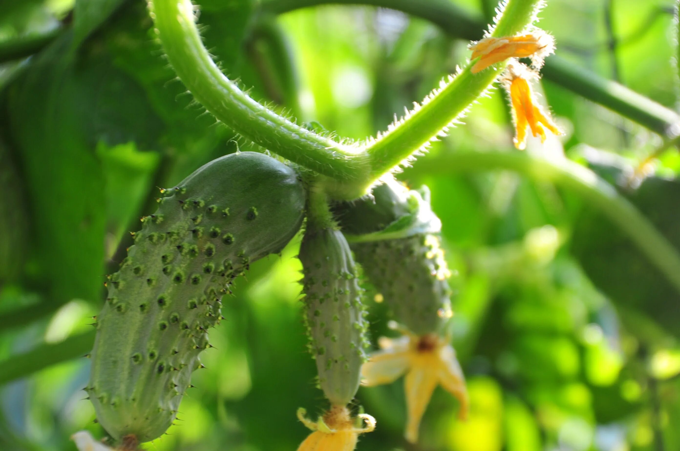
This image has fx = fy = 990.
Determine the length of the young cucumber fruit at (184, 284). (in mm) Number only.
70

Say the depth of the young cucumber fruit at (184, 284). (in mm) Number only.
220

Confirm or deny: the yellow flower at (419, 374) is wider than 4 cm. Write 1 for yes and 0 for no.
0

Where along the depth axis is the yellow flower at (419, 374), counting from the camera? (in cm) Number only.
28.1

